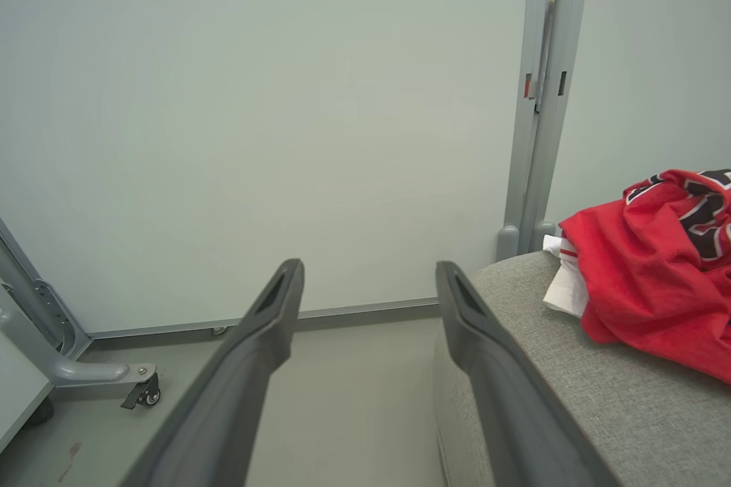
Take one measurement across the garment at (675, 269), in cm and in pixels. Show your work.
True size: about 12.8 cm
Opposite edges: (675, 170), (675, 361)
Apparent size = 361 - 170 = 191 px
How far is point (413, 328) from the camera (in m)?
0.75
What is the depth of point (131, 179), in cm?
57.5
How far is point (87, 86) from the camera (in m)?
0.50
